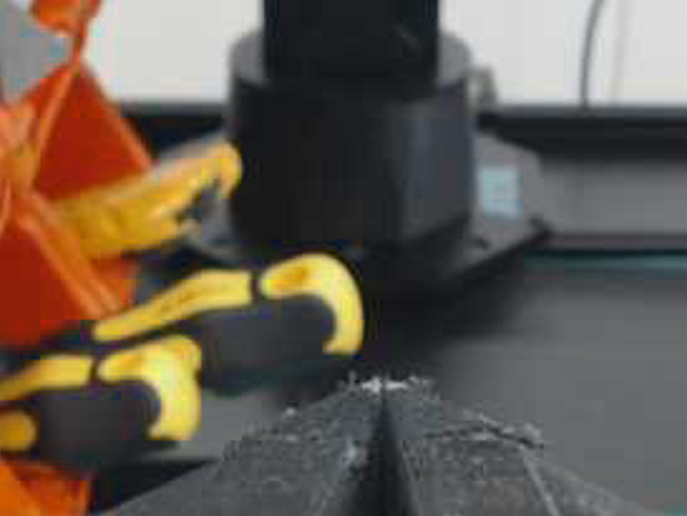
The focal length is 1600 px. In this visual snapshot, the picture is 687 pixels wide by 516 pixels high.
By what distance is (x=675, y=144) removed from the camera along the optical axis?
0.922m

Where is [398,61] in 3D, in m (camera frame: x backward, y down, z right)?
(-0.618, -0.075, 0.021)

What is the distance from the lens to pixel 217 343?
0.386m

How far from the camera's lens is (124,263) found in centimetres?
48.5

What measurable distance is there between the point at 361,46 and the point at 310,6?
0.025 meters

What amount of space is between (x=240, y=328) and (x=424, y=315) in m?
0.355

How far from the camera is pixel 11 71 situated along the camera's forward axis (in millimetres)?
340

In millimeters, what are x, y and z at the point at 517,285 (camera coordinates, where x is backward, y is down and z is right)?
(-764, 13, 83)

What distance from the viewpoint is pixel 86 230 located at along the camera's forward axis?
1.550 feet

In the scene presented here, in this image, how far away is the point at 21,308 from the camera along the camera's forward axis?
1.430ft

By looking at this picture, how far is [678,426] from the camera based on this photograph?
65.8 cm

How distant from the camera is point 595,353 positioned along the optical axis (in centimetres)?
70.9

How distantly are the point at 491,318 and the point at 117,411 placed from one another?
38.5 cm

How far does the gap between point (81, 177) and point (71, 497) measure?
0.507 feet

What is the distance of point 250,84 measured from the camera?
63.0cm

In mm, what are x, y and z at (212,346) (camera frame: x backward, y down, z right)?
(-386, 21, -31)

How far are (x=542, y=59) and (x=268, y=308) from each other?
156.3 cm
